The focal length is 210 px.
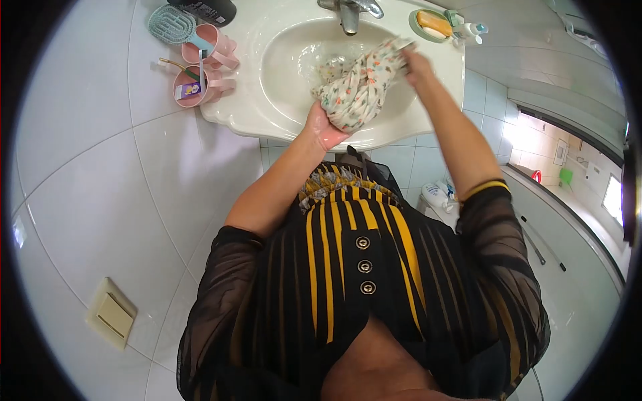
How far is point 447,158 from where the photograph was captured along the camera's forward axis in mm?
302

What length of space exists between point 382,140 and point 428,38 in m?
0.329

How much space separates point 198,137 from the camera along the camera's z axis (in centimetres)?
45.9

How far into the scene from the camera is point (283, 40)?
0.390 meters

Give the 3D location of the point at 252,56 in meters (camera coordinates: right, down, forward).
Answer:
(-0.175, -0.334, 0.385)

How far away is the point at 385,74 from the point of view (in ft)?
0.983

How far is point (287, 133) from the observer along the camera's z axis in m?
0.502

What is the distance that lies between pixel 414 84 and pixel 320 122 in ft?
0.652

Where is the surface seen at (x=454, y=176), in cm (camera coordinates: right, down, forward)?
(21.7, -3.2, 29.3)

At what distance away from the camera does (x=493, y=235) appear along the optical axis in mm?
177

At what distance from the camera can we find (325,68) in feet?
1.632

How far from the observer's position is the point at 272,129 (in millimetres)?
484

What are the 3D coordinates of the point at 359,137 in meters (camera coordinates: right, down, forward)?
(0.086, -0.148, 0.500)

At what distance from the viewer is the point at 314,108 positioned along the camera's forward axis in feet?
1.066

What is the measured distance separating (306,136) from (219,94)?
284 millimetres
